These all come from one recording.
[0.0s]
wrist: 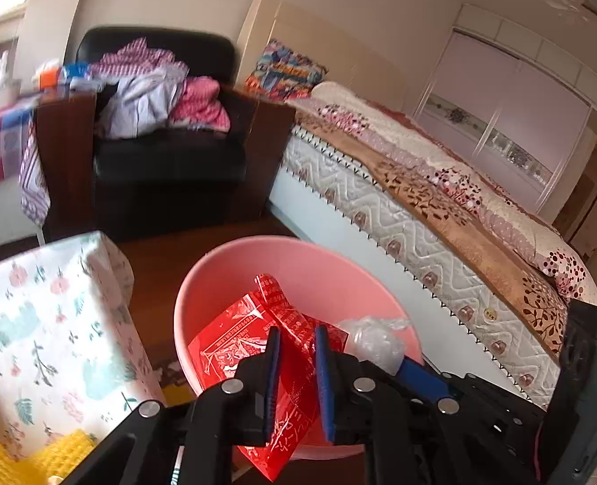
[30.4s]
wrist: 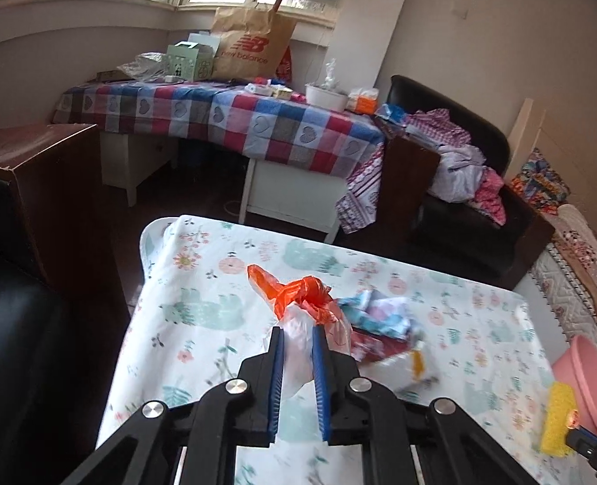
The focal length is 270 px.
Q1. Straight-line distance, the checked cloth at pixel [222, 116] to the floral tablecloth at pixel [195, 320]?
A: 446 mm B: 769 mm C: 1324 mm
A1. B

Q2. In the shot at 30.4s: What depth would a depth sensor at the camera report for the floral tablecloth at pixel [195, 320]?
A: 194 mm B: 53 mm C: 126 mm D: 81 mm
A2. A

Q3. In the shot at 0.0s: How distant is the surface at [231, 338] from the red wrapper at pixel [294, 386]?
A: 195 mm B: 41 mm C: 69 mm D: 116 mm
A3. B

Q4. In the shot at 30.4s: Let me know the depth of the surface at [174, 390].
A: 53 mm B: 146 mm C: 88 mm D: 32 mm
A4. B

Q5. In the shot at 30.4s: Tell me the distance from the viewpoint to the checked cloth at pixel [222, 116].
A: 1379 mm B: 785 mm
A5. B

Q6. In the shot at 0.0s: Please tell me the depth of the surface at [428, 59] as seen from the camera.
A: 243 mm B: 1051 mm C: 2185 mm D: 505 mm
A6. C

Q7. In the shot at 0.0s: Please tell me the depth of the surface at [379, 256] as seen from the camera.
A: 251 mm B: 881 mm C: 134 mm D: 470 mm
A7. B

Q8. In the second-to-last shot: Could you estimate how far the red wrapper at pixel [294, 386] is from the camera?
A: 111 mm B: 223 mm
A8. A

